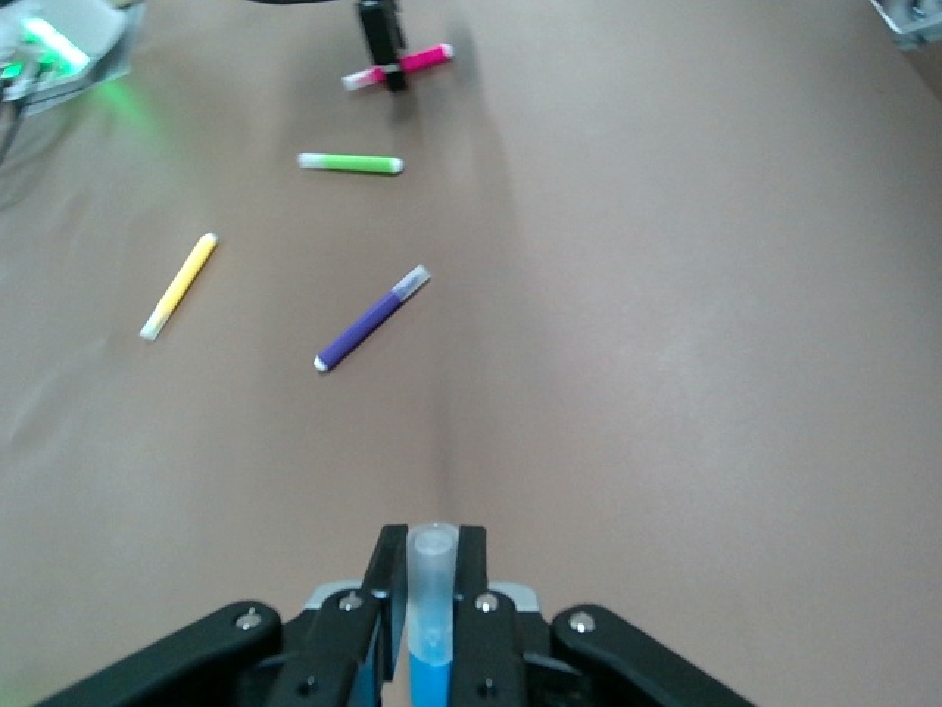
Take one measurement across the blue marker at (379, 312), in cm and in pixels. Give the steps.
Physical size ≈ 13.4 cm
Opposite edges: (317, 369), (426, 270)
Apparent size = sqrt((426 - 317)^2 + (369 - 270)^2) = 147 px
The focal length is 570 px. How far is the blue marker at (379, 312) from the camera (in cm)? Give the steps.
Distance = focal length * physical size / apparent size = 570 * 13.4 / 147 = 52.0 cm
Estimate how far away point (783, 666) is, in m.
0.333
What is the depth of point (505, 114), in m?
0.586
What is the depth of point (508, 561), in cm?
40.6
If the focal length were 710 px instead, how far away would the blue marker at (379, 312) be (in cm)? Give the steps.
Distance = focal length * physical size / apparent size = 710 * 13.4 / 147 = 64.7 cm
